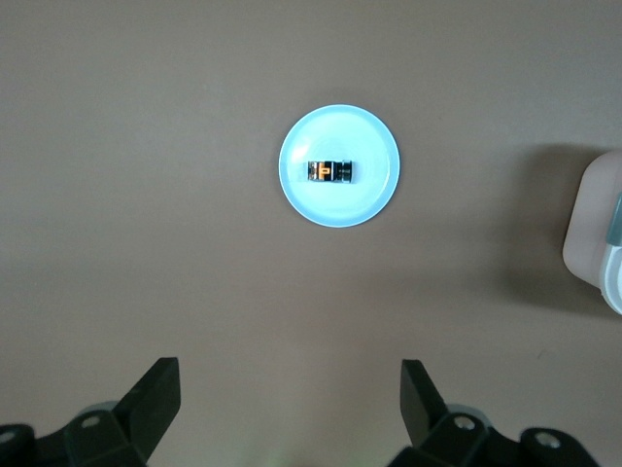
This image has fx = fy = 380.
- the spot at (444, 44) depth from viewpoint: 55.6 centimeters
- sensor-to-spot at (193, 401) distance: 68.5 centimeters
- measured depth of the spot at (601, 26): 53.7 centimeters
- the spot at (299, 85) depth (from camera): 58.1 centimeters
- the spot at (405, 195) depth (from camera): 59.7 centimeters
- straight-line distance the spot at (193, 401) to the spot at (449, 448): 68.9 centimeters
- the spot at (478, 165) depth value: 58.1 centimeters
